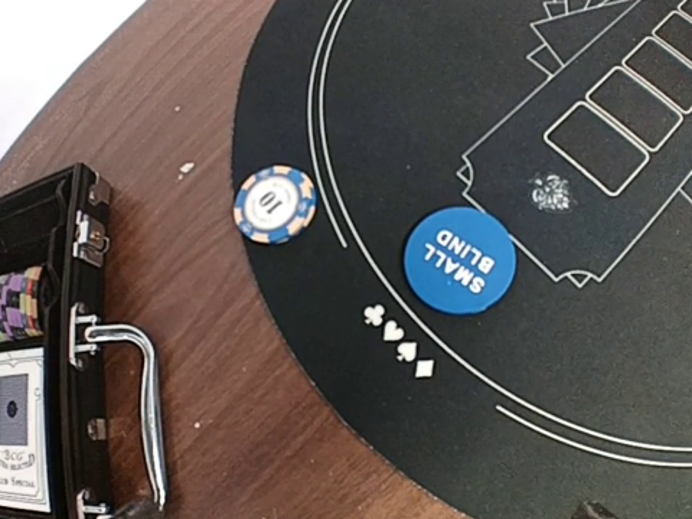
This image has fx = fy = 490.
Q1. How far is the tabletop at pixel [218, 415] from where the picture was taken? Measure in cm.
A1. 21.8 cm

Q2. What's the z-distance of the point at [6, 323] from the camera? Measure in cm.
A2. 22.4 cm

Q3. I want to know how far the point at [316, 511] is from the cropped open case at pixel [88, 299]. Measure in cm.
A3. 16.2 cm

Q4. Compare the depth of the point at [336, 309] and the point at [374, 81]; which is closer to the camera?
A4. The point at [336, 309]

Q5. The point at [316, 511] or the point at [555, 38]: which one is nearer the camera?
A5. The point at [316, 511]

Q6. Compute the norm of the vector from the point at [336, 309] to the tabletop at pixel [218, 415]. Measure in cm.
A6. 7.7 cm

